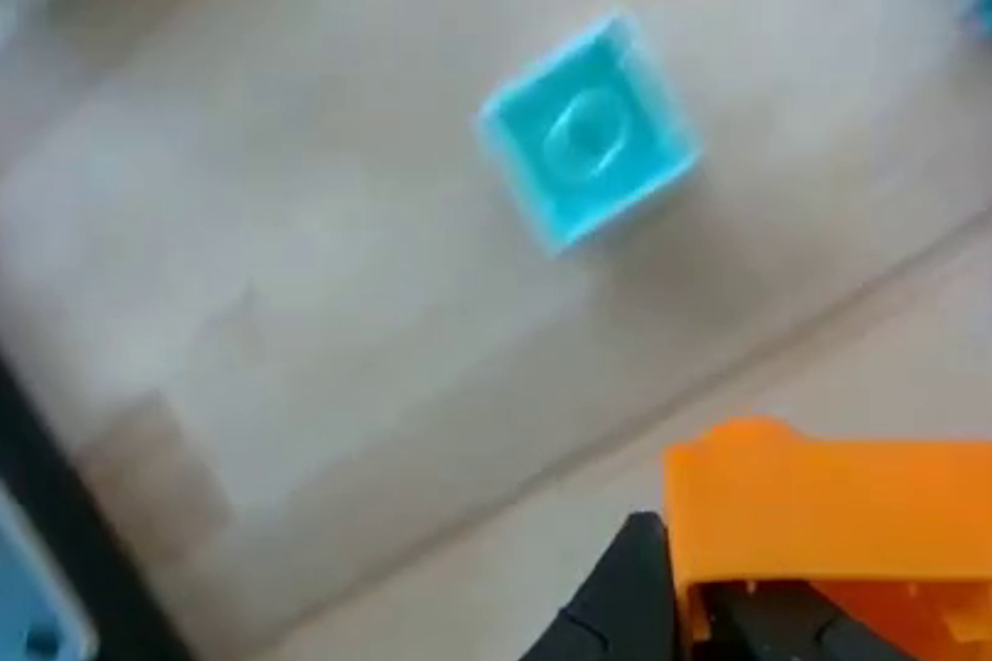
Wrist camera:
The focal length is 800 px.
Query: Ignore everything else; how wide is the blue block at [591, 148]? In cm, please.
Result: About 3 cm
